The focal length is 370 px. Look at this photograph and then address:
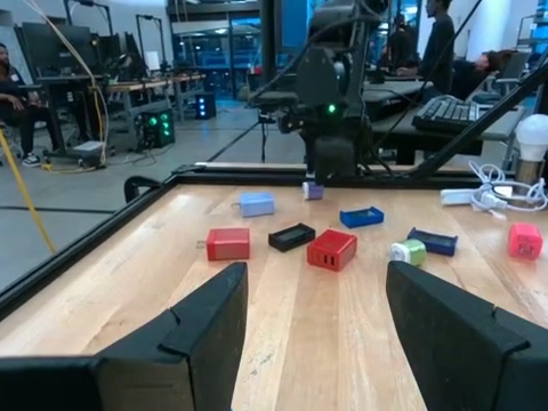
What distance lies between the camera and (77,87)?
416.3 centimetres

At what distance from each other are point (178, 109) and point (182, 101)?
14.4 centimetres

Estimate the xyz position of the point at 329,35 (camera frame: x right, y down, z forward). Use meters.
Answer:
(0.083, -0.254, 0.554)

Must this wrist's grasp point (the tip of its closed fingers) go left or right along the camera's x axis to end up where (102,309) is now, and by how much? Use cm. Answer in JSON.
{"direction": "left", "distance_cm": 19.9}

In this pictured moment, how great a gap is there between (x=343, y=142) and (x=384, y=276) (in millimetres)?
218

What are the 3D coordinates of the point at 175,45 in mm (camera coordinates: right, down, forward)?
(-1430, -2324, 5391)

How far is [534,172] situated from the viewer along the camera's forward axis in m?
0.629

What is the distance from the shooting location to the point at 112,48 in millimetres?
4525

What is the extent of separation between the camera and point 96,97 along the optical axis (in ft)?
13.744

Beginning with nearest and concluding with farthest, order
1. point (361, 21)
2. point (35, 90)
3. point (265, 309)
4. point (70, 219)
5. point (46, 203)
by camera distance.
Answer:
point (265, 309)
point (361, 21)
point (70, 219)
point (46, 203)
point (35, 90)

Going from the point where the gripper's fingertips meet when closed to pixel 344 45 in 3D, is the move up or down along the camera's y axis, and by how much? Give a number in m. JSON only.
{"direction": "up", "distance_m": 0.258}

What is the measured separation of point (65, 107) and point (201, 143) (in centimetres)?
159.6

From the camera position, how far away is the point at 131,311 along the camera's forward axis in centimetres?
40.1

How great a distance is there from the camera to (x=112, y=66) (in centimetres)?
444.8

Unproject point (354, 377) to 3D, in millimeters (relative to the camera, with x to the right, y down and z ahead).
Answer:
(67, 143, 304)

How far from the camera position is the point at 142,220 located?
632 millimetres

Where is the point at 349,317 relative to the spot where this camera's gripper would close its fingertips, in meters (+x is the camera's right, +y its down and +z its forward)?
(0.066, 0.095, 0.267)

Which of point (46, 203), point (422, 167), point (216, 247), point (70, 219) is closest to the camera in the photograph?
point (216, 247)

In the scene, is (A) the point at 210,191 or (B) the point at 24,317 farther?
(A) the point at 210,191

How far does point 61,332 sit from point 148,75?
5241 millimetres

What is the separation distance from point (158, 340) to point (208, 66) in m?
5.936

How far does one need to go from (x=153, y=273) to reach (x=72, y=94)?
4.473 meters

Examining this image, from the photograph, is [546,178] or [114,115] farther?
[114,115]

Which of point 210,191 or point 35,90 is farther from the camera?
point 35,90

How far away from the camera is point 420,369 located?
0.280 feet

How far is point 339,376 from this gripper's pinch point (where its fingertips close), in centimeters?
23.6

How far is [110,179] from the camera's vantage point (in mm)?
3744
